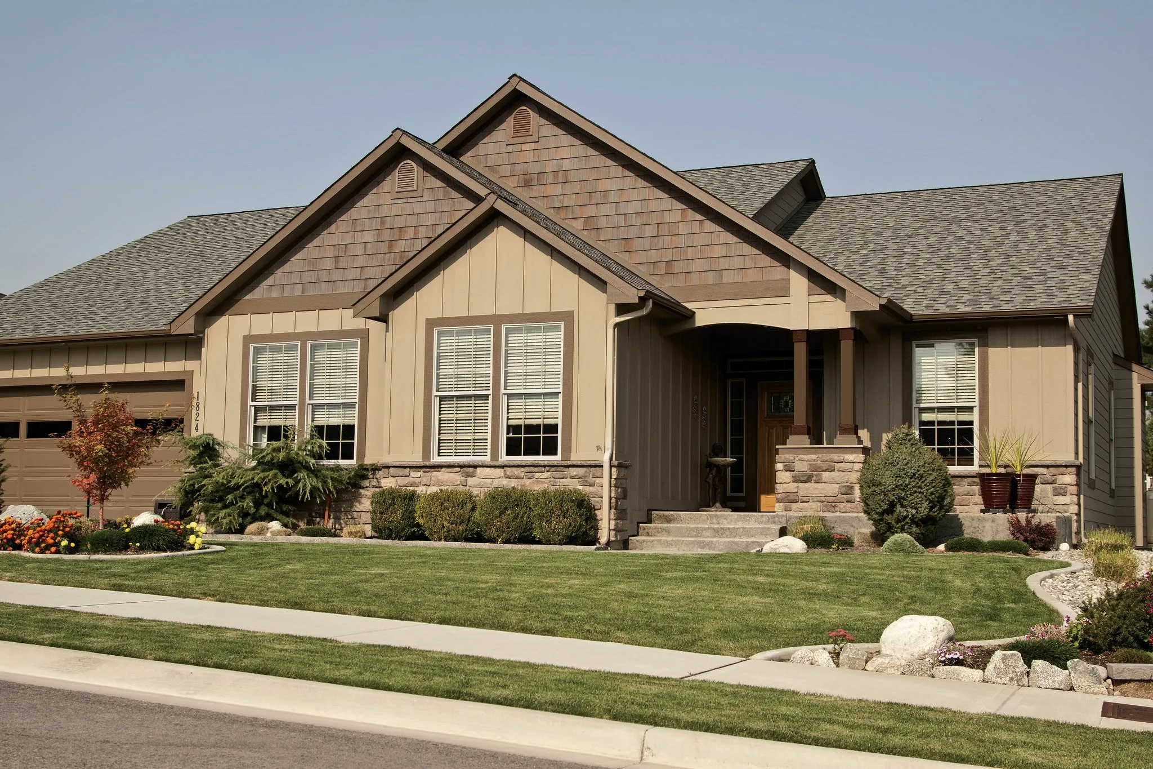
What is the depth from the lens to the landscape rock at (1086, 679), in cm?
813.3
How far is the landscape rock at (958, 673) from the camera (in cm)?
840.6
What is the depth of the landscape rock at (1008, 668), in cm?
828.1
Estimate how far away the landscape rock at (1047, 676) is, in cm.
815.6
